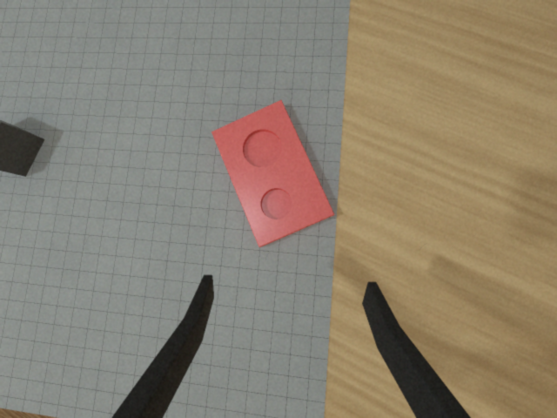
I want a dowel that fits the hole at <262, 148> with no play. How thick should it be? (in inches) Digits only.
1.2
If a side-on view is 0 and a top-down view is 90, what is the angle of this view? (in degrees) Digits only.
81
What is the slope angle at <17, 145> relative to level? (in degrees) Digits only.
90
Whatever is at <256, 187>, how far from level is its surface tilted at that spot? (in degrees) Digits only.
0
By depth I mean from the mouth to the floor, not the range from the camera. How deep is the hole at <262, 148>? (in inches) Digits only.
0.2
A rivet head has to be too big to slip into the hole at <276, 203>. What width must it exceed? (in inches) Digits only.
1.0
